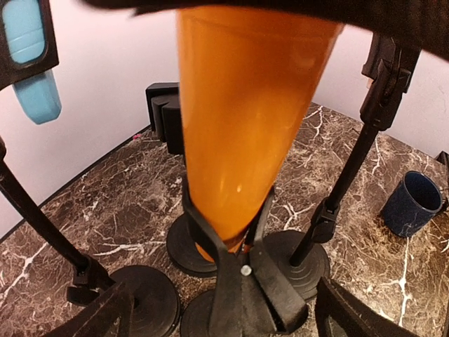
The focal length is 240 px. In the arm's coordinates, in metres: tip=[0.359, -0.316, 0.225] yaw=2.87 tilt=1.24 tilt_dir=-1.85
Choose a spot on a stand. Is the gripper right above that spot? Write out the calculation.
Stand: at (156, 312)
Spot straight below the gripper: (224, 297)
Offset right in the image ≈ -0.077 m
Offset up in the image ≈ 0.033 m (as if seen from straight overhead; perspective puts the point's pixel below the landing spot)
Image right, in the arm's axes = (cos(yaw), sin(yaw)) = (cos(2.87), sin(2.87)) = (-0.963, 0.268)
Image up, in the arm's axes = (-sin(yaw), cos(yaw)) = (-0.268, -0.963)
Move = offset right × image right + offset up × image up = -0.077 × (-0.963, 0.268) + 0.033 × (-0.268, -0.963) = (0.065, -0.052) m
Goal = tip + move = (0.359, -0.316) + (0.065, -0.052) = (0.424, -0.368) m
Distance to move = √(0.065² + (-0.052)²) = 0.083 m
Lined up (within 0.02 m)? 0.083 ≥ 0.02, so no
